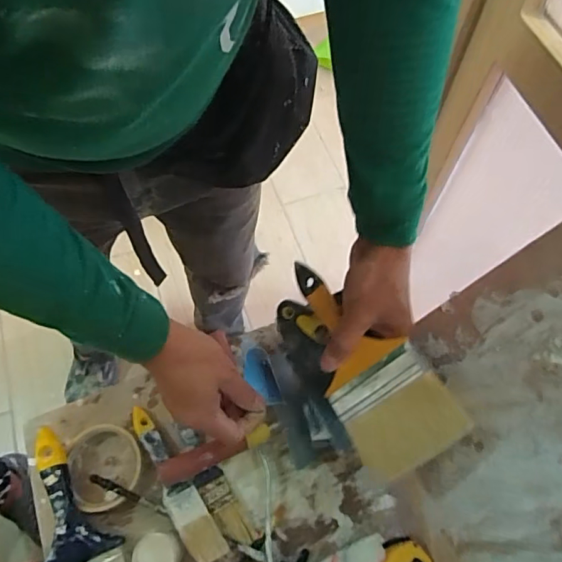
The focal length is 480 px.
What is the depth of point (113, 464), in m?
0.52
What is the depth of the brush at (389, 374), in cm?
46.0
